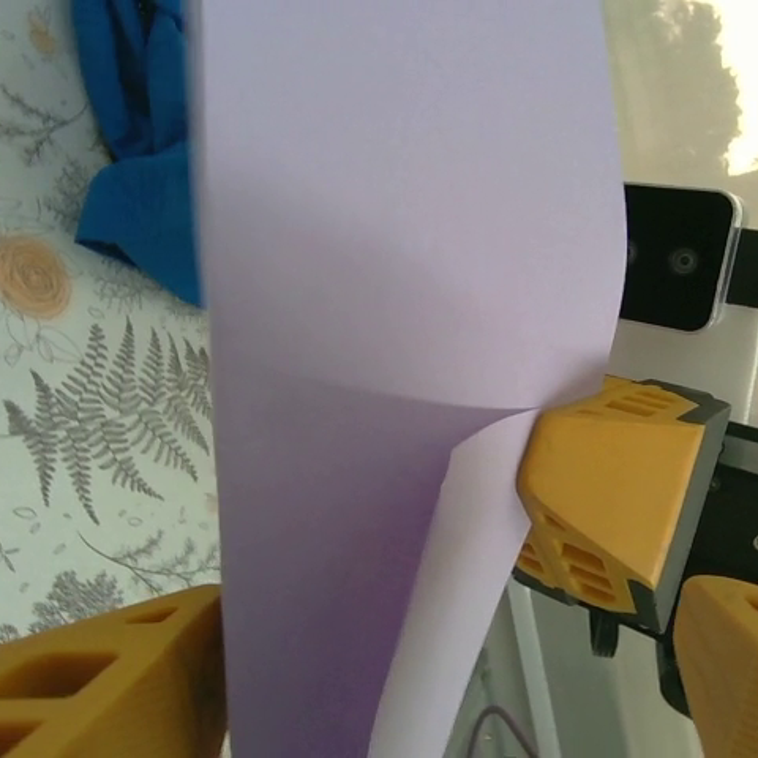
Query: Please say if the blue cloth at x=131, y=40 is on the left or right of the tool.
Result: left
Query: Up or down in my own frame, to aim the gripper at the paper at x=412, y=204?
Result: up
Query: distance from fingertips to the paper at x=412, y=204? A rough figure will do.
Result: approx. 6 cm
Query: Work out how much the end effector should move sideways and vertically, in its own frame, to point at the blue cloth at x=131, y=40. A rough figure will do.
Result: left 17 cm, then up 9 cm
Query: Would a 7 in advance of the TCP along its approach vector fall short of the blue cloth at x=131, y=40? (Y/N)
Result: Y
